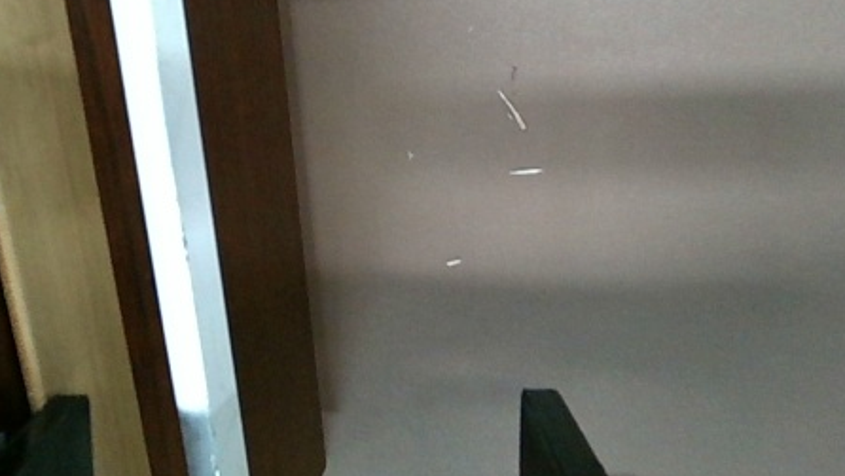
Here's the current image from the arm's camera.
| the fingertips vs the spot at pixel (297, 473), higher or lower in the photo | Higher. |
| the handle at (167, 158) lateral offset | Left: 2.2cm. |
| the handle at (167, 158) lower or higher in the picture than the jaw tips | Higher. |
